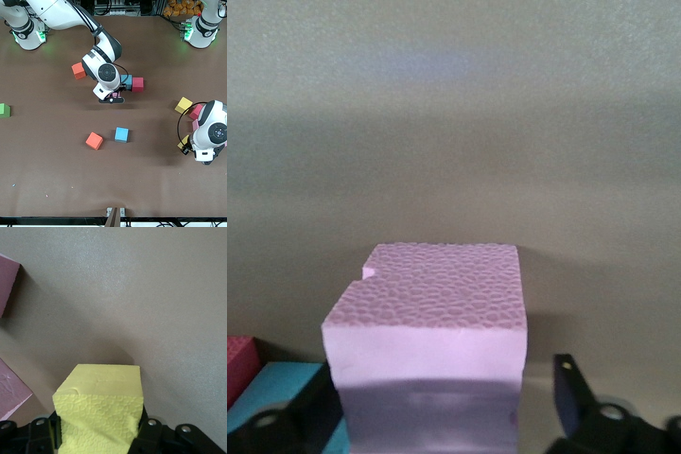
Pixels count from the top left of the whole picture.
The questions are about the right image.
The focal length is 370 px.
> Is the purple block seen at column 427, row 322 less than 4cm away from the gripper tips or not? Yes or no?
No.
